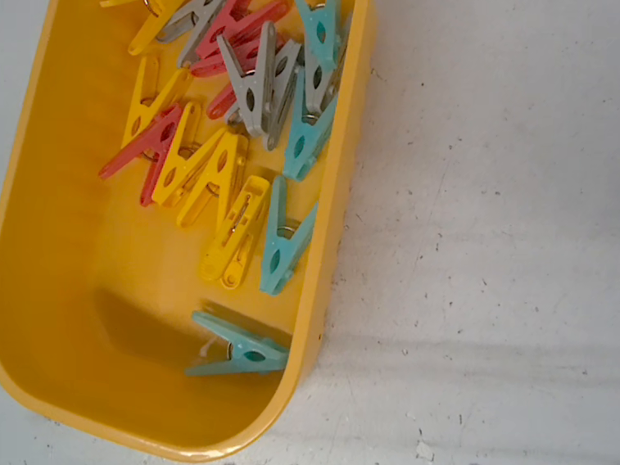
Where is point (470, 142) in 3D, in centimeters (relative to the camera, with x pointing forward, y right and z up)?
(26.9, 8.1, 4.3)

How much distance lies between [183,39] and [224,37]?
0.038 m

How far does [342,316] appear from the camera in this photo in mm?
283

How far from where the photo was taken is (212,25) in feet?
1.007

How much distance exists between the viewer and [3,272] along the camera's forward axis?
281mm

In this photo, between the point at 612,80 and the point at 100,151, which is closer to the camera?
the point at 612,80

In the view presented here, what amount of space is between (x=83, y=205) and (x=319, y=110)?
0.141m

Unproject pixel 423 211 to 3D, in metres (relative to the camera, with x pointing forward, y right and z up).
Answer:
(0.274, 0.058, 0.010)

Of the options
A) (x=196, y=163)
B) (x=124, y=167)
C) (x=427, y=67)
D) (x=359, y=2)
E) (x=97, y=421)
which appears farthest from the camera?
(x=124, y=167)

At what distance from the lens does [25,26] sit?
1.222ft

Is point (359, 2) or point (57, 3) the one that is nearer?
point (359, 2)

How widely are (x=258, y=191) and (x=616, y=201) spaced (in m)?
0.176

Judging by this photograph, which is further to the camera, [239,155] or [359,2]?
[239,155]

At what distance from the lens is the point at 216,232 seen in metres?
0.289

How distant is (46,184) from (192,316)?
98 millimetres

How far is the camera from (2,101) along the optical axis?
37.1cm

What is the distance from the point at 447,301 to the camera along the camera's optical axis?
266 millimetres

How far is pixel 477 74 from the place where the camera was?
271mm

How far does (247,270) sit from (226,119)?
7.7cm

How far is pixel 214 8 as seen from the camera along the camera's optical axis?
12.12 inches

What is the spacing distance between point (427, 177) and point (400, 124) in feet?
0.099

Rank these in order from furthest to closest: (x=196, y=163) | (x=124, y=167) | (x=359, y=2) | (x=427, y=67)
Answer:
(x=124, y=167)
(x=196, y=163)
(x=427, y=67)
(x=359, y=2)

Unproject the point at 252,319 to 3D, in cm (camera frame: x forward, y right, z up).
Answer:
(29.6, -2.9, -4.1)
